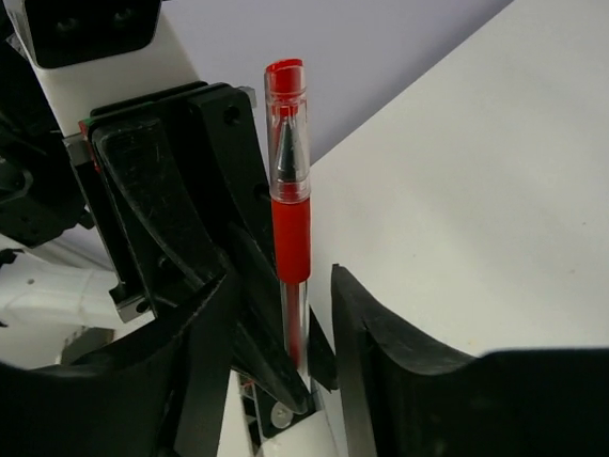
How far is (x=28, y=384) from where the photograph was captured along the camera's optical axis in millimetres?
40

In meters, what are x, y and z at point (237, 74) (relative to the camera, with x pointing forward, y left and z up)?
(0.577, 0.092, 0.213)

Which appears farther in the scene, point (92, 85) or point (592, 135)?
point (592, 135)

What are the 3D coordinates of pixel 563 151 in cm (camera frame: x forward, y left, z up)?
(41.8, -25.7, 7.7)

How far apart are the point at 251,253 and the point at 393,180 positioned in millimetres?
411

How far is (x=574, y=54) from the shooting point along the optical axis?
468 millimetres

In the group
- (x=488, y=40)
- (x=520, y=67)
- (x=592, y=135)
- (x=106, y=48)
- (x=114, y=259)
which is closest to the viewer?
(x=106, y=48)

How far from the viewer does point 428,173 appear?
51.3cm

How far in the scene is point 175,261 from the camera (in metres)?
0.15

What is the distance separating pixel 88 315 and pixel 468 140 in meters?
0.46

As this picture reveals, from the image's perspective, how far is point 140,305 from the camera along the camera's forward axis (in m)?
0.19

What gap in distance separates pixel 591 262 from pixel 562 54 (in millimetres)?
265

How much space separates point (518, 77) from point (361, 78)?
21.3cm

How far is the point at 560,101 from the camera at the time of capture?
449 mm

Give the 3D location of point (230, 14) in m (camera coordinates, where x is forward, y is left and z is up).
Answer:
(0.524, 0.094, 0.270)

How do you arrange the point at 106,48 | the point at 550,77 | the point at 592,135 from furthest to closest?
the point at 550,77, the point at 592,135, the point at 106,48

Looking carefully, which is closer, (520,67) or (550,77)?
(550,77)

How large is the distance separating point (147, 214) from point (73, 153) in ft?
0.12

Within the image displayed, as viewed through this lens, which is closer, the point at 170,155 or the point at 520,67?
the point at 170,155

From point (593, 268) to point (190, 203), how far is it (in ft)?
1.13

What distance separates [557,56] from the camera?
481 mm

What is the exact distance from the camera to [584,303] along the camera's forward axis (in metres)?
0.34

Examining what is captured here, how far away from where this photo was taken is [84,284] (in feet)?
1.37
